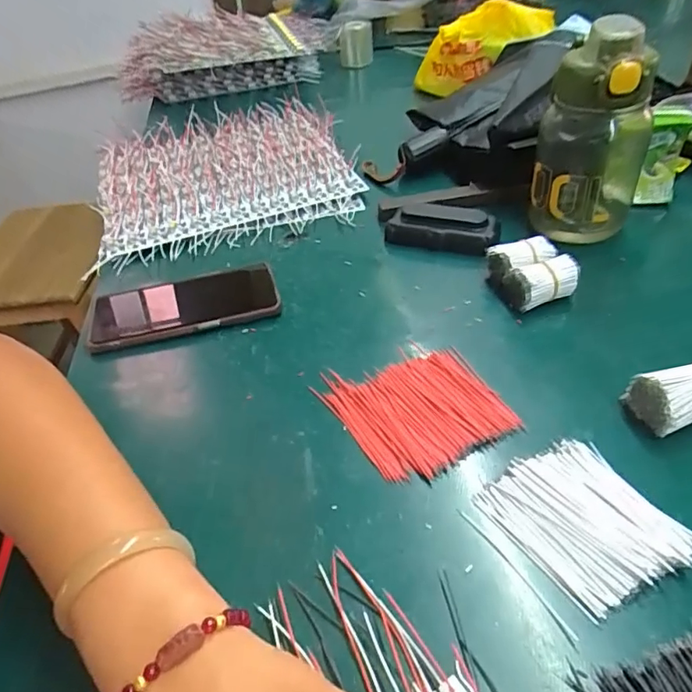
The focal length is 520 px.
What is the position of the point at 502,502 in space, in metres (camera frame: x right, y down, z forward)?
(0.090, 0.090, 0.303)

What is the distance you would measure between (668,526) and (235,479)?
24.8 centimetres

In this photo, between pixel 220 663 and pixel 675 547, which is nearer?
pixel 220 663

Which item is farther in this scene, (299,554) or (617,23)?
(617,23)

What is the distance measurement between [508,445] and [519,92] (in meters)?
0.398

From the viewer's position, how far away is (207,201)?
58.4 cm

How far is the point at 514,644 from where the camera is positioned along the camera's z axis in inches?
9.94

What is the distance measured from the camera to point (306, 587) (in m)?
0.277

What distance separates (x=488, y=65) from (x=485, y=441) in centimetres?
56.8

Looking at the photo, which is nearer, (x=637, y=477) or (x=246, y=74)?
(x=637, y=477)

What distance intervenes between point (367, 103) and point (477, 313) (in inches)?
23.74

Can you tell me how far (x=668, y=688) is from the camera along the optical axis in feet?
0.761

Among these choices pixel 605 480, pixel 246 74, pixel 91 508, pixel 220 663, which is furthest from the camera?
pixel 246 74

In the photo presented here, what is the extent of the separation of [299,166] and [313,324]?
10.95 inches

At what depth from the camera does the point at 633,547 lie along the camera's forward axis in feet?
0.894

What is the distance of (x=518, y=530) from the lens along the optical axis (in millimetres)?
290

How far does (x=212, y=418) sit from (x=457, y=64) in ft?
2.015

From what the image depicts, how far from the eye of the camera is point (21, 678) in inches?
9.58

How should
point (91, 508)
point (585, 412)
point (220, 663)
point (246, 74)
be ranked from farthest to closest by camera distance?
1. point (246, 74)
2. point (585, 412)
3. point (91, 508)
4. point (220, 663)

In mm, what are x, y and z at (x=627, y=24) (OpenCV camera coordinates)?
(199, -228, 376)

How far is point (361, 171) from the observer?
62.2 cm

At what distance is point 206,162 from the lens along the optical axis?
2.100 feet

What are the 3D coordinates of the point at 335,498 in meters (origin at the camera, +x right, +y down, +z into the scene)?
(-0.006, 0.093, 0.315)
